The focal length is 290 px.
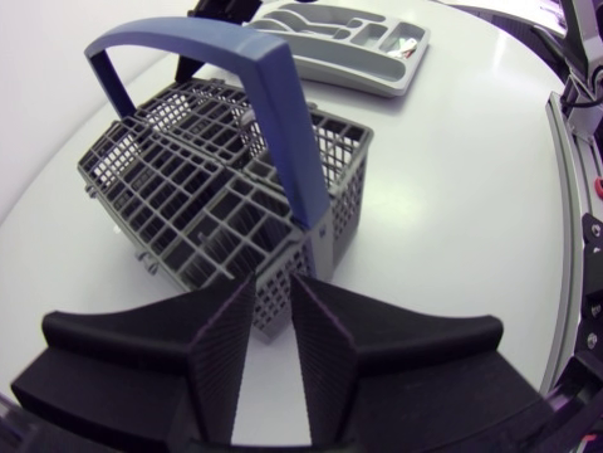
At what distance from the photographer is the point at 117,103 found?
0.21m

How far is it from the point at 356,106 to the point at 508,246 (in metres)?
0.27

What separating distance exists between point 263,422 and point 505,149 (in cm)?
41.4

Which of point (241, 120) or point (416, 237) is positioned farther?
point (416, 237)

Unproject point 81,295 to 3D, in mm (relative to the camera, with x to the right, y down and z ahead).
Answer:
(-265, 91, 264)

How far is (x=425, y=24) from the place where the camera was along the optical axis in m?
0.53

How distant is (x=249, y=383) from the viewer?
21.0 centimetres

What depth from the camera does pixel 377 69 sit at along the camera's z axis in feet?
1.31

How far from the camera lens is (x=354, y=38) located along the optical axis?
0.41 meters

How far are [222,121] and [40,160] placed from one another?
0.56 m

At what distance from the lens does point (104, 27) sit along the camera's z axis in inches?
16.33

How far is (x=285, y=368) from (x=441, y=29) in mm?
745

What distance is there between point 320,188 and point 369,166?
183mm

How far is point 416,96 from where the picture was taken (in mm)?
371

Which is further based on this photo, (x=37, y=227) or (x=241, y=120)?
(x=37, y=227)

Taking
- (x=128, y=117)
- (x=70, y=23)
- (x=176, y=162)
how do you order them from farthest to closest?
1. (x=70, y=23)
2. (x=128, y=117)
3. (x=176, y=162)

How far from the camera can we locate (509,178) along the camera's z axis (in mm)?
280

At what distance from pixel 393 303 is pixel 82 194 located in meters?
0.46

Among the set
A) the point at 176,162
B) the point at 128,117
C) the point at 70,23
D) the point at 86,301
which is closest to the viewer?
the point at 176,162

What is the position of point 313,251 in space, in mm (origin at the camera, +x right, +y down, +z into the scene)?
(7, 15, 175)

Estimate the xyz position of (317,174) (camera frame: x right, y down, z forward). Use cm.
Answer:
(0.8, -2.6, 14.1)

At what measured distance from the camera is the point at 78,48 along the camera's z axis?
1.272ft
